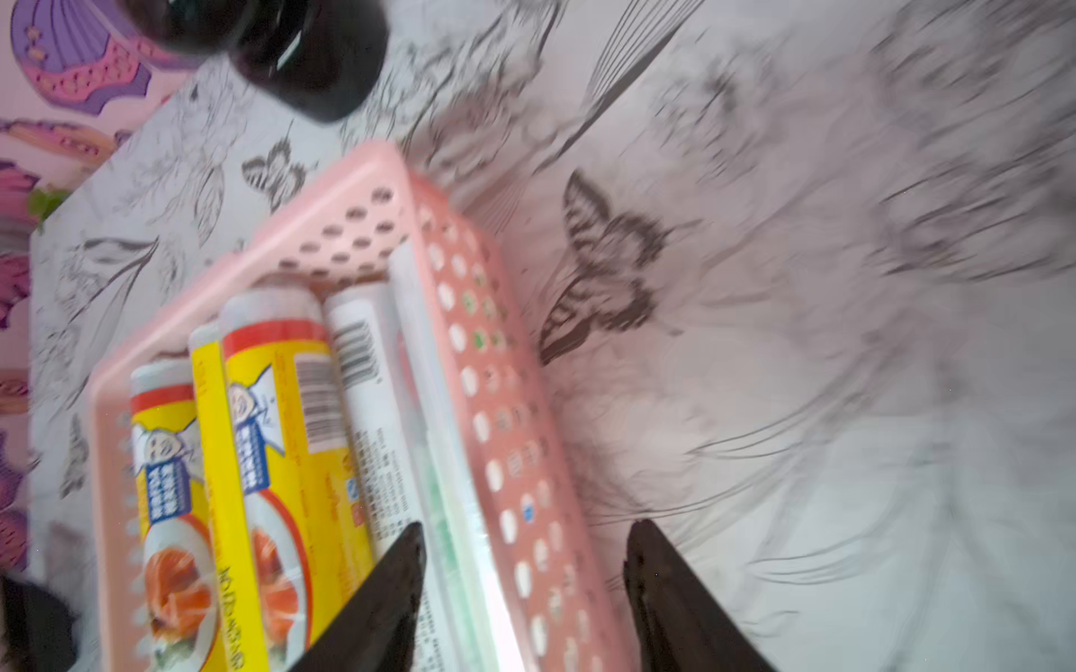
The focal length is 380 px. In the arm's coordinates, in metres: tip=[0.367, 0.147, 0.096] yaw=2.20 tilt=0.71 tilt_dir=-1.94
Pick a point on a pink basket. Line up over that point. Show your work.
Pink basket: pixel (334, 236)
Where the gripper would land: (610, 470)
Offset right in the image ≈ -0.105 m
Offset up in the image ≈ 0.097 m
Image right, in the arm's axes = (cos(yaw), sin(yaw)) = (cos(2.20), sin(2.20)) = (-0.589, 0.808)
Image up, in the arm's axes = (-sin(yaw), cos(yaw)) = (-0.808, -0.589)
Move = offset right × image right + offset up × image up = -0.105 × (-0.589, 0.808) + 0.097 × (-0.808, -0.589) = (-0.017, -0.142) m
Goal = tip + move = (0.367, 0.147) + (-0.017, -0.142) = (0.350, 0.005) m
Distance to move = √((-0.017)² + (-0.142)²) = 0.143 m
Lined up before the move (within 0.02 m)? 0.143 ≥ 0.02, so no
